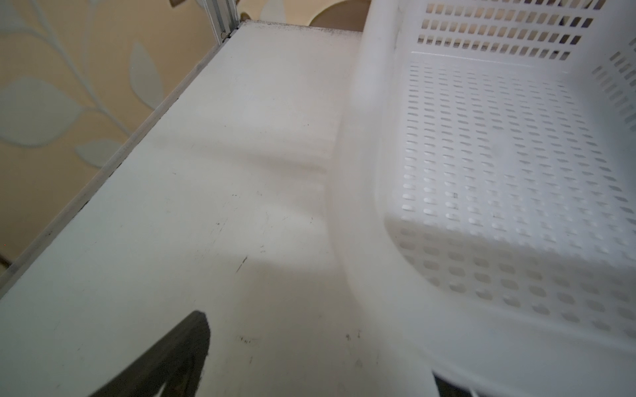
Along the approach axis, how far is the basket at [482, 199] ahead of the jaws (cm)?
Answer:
approximately 9.3 cm
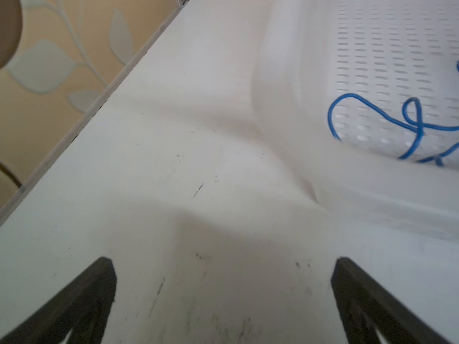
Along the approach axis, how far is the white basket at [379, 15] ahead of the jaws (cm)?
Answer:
approximately 22.9 cm
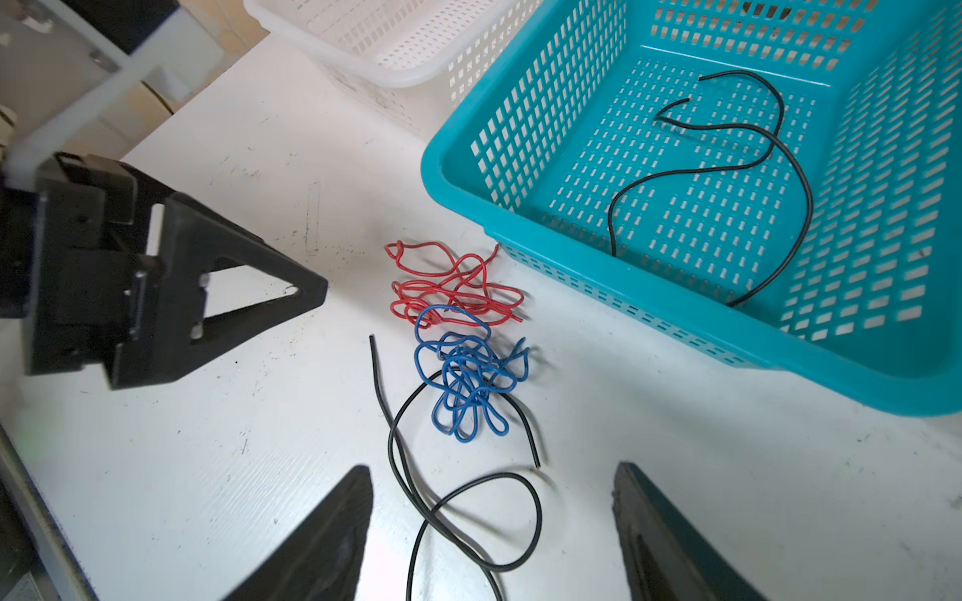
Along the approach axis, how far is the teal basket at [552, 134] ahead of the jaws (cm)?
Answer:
approximately 26.4 cm
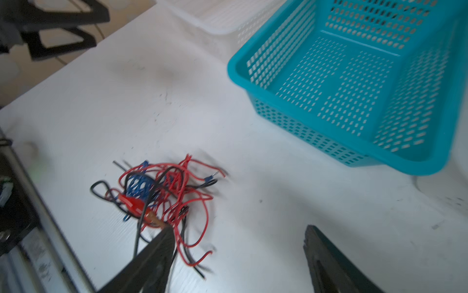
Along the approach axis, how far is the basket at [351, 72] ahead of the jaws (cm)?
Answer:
approximately 31.1 cm
